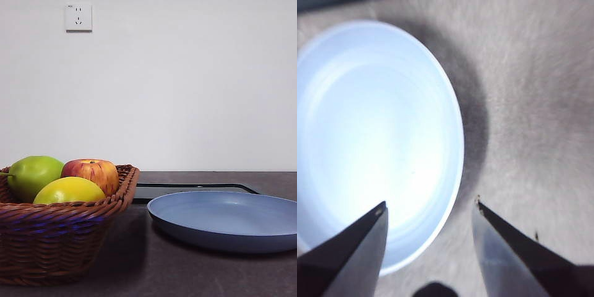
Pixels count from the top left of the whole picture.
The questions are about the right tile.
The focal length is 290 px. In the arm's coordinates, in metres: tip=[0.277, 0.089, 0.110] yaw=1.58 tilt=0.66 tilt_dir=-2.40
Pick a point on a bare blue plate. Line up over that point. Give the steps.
Bare blue plate: pixel (358, 137)
Where the gripper would land: (492, 205)
Error right in the picture ≈ -0.123 m
Error up in the picture ≈ 0.057 m
Picture right, in the arm's axes = (cos(yaw), sin(yaw)) = (cos(1.58), sin(1.58)) = (-0.009, 1.000)
Picture up, in the arm's axes = (-sin(yaw), cos(yaw)) = (-1.000, -0.009)
Move = error right × picture right + error up × picture up = -0.123 × (-0.009, 1.000) + 0.057 × (-1.000, -0.009) = (-0.056, -0.124) m
Goal = tip + move = (0.277, 0.089) + (-0.056, -0.124) = (0.221, -0.035) m
Length of the move = √((-0.056)² + (-0.124)²) = 0.136 m
Lined up already (within 0.02 m)? 0.136 ≥ 0.02, so no
